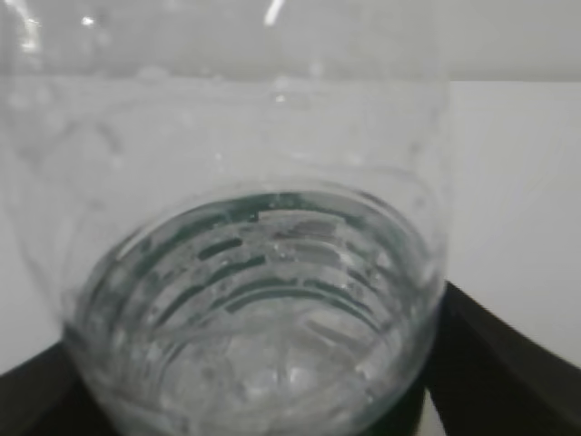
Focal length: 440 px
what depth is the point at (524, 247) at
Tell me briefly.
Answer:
Maybe 19.3 centimeters.
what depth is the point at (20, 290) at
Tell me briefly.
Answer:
Maybe 19.6 centimeters.
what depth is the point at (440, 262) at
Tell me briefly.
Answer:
Maybe 19.1 centimeters.
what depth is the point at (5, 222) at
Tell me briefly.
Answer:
Maybe 23.6 centimeters.
